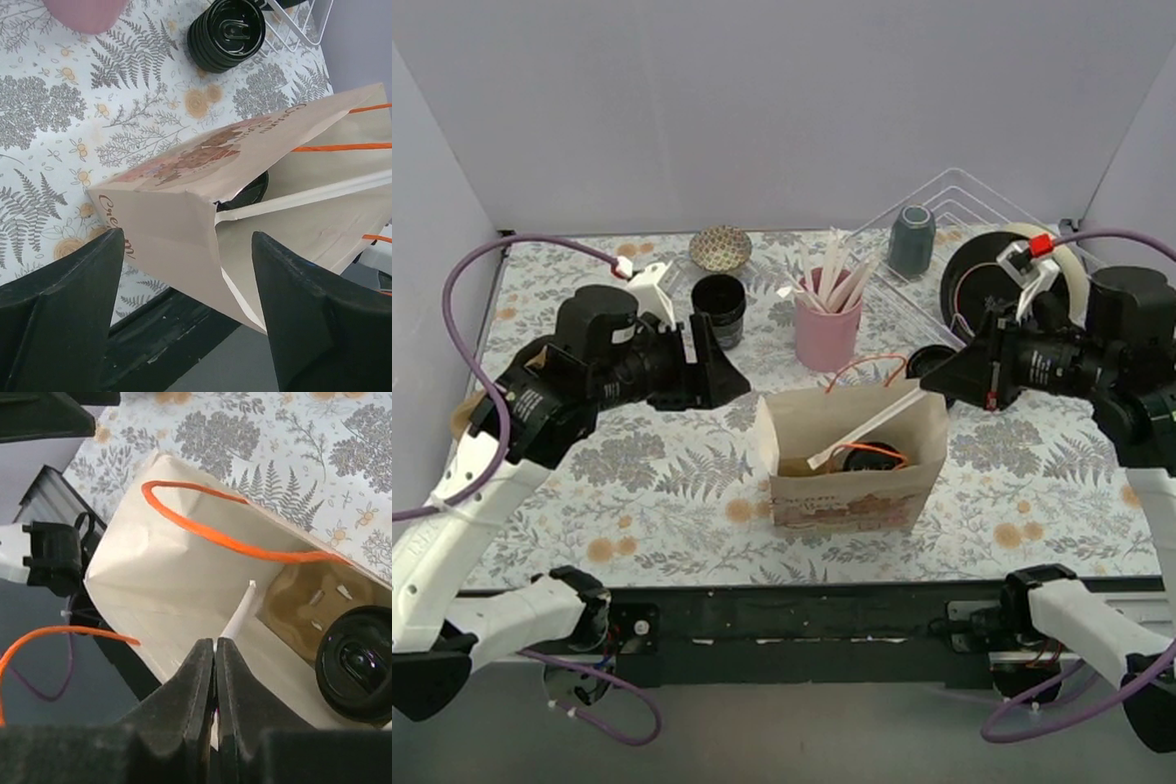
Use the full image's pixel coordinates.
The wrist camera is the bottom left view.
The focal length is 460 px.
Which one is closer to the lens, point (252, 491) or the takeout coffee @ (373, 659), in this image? the takeout coffee @ (373, 659)
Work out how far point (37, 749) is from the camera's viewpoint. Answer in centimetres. about 3.4 centimetres
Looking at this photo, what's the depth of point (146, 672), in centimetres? about 62.7 centimetres
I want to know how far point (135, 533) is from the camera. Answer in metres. about 0.336 metres
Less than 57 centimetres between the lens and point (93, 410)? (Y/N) N
